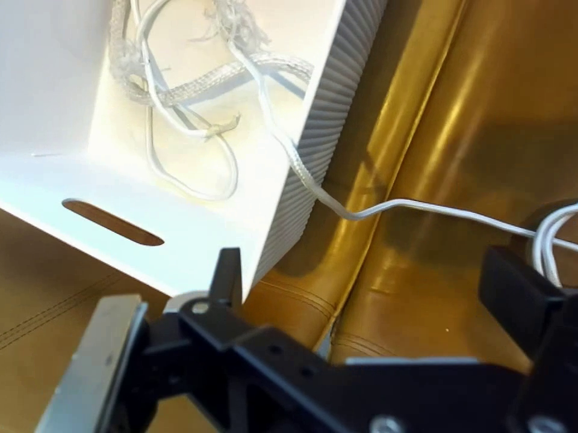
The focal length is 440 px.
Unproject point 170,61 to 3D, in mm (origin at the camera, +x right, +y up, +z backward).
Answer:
(-120, 157, -443)

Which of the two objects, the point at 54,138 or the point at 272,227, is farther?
the point at 54,138

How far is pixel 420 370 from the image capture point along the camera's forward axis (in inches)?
3.60

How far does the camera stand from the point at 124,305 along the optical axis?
0.12m

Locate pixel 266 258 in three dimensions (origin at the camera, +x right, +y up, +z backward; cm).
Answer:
(-1.6, -3.0, -30.9)

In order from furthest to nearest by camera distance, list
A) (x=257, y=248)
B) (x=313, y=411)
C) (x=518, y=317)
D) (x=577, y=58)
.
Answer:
(x=577, y=58) > (x=257, y=248) > (x=518, y=317) > (x=313, y=411)

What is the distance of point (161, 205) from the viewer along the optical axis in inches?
17.05

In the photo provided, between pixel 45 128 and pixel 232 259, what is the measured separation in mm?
378

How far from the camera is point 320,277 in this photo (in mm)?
416

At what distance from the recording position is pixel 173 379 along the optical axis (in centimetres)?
11.1

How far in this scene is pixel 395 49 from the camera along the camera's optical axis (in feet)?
1.25

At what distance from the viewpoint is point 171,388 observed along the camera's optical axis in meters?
0.11

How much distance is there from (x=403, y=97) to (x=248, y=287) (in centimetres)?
22.1

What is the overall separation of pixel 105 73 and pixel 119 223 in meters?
0.19

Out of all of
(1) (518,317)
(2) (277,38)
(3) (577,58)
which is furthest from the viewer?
(2) (277,38)

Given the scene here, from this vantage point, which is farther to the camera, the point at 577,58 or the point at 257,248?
the point at 577,58

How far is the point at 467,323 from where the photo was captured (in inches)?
15.96

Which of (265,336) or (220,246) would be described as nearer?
(265,336)

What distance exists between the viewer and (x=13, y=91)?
1.286ft

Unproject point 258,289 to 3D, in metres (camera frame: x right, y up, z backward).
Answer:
(-0.029, -0.069, -0.416)

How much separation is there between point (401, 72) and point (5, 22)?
33.5cm

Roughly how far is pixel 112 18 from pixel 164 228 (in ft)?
0.77

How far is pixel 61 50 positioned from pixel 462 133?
37.9cm
